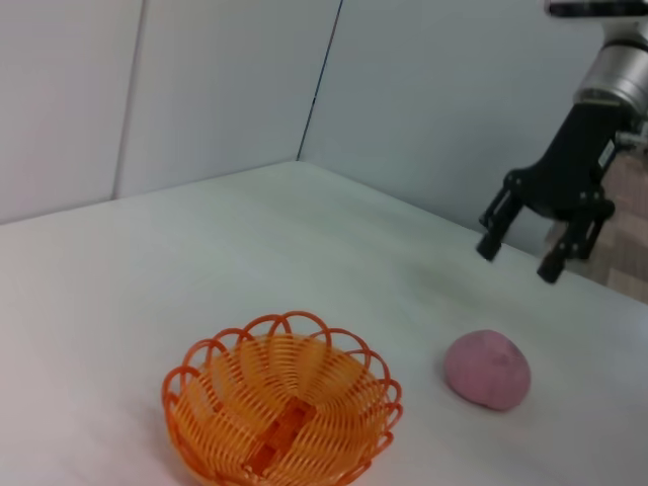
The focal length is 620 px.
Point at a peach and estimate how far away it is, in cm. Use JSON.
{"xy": [488, 370], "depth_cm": 45.6}
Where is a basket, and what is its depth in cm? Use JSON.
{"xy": [280, 406], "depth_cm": 38.3}
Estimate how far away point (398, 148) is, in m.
0.897
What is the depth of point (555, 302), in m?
0.702
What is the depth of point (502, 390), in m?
0.456
